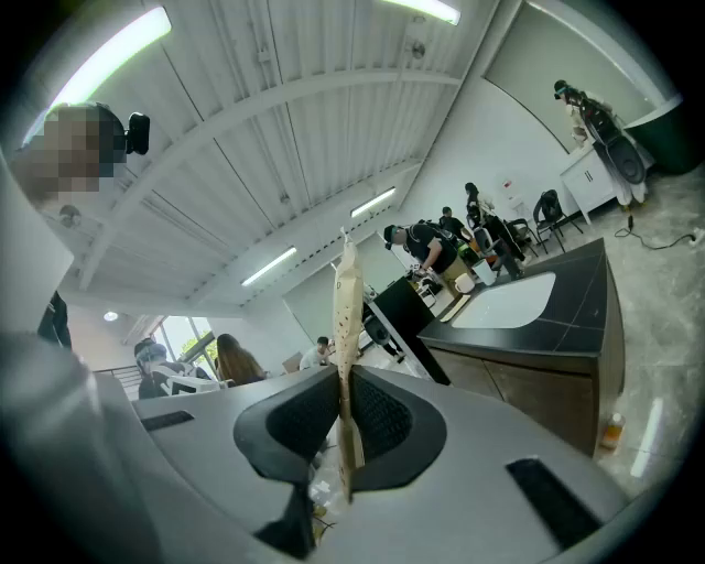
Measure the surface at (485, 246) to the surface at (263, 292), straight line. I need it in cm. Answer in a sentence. The straight-line distance between the surface at (485, 246) and the surface at (263, 292) is 524 centimetres.
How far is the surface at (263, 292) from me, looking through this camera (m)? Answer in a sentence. The depth of the surface at (263, 292) is 4.46 metres.
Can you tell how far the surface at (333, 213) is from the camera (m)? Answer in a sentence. In camera coordinates, the surface at (333, 213) has a depth of 3.40 metres.
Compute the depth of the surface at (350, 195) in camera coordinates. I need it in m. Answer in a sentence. From where the picture was taken, the surface at (350, 195) is about 2.85 metres away.
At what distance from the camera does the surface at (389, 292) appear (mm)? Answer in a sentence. Looking through the camera, the surface at (389, 292) is about 1376 millimetres away.
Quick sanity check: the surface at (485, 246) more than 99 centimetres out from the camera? Yes
